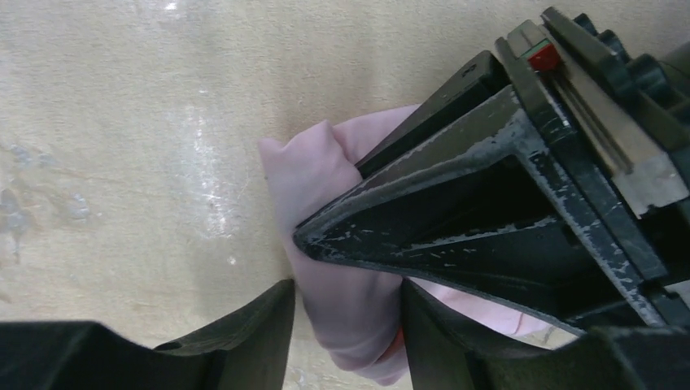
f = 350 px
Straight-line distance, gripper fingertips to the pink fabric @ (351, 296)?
17 mm.
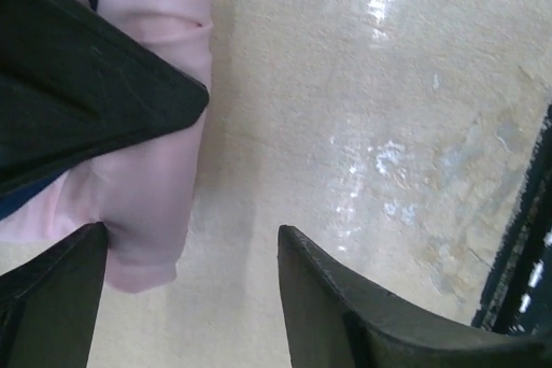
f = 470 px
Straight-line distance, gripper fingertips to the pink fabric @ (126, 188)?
25 mm.
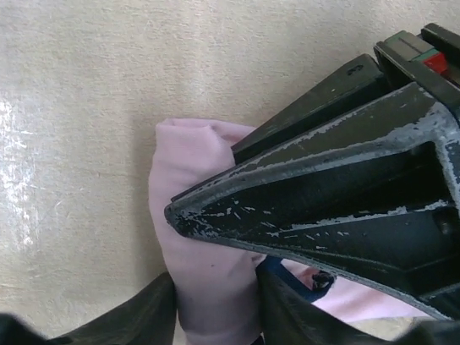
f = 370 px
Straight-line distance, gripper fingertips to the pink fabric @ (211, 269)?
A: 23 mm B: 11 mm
A
